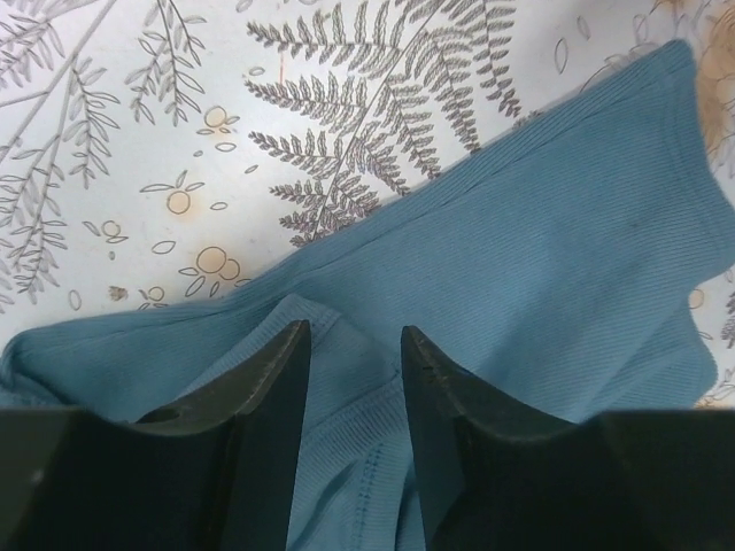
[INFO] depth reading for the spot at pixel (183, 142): 163 millimeters
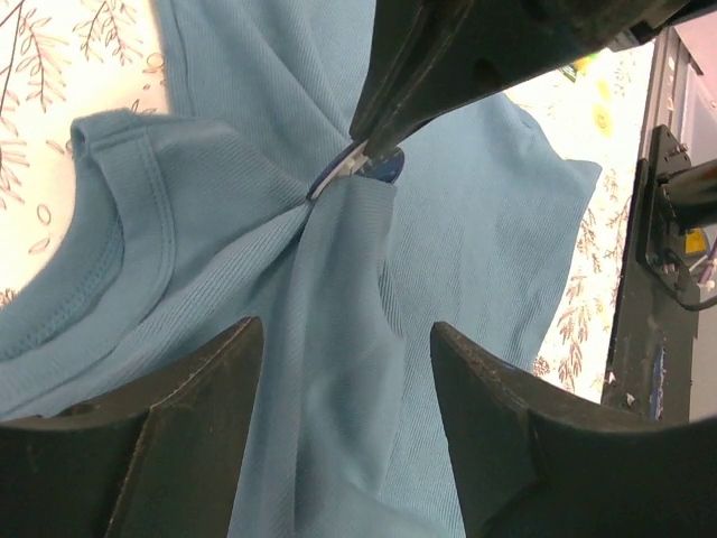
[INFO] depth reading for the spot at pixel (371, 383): 189 millimeters
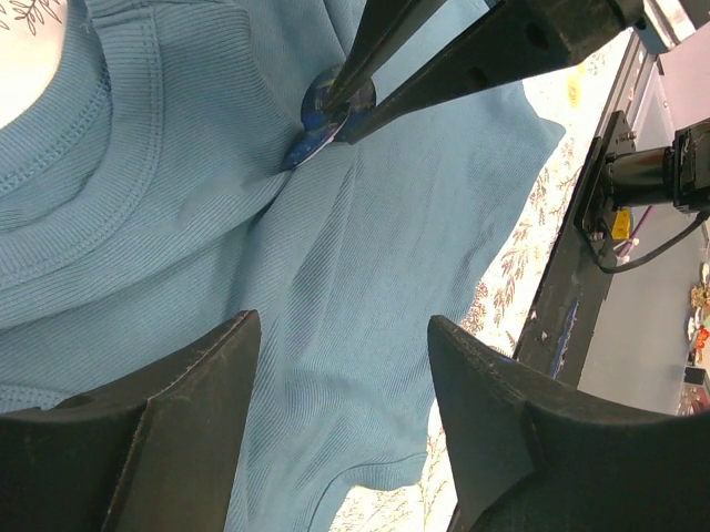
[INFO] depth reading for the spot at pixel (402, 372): 269 millimeters
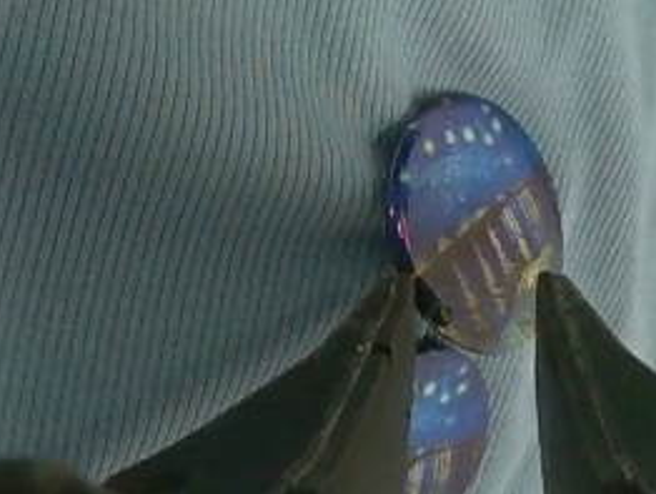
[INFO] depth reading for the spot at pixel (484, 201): 161 millimeters
